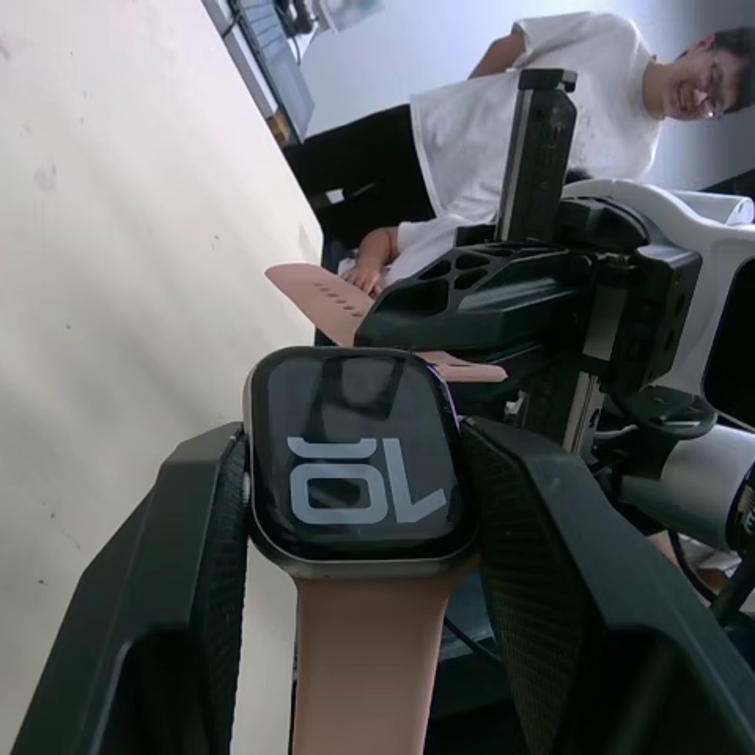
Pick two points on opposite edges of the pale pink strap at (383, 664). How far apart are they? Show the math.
Physical size: about 2.1 cm
Edges: (297, 663), (436, 666)
Size in the image = sqrt((436 - 297)^2 + (666 - 663)^2) = 139 px
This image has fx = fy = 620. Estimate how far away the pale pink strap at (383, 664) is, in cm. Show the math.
Depth = focal length * physical size / size in the image = 620 * 2.1 / 139 = 9.4 cm
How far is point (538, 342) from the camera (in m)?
0.149
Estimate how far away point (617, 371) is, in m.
0.156
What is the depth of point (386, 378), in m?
0.108
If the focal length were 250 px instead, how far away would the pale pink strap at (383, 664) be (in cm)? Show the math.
Depth = focal length * physical size / size in the image = 250 * 2.1 / 139 = 3.8 cm
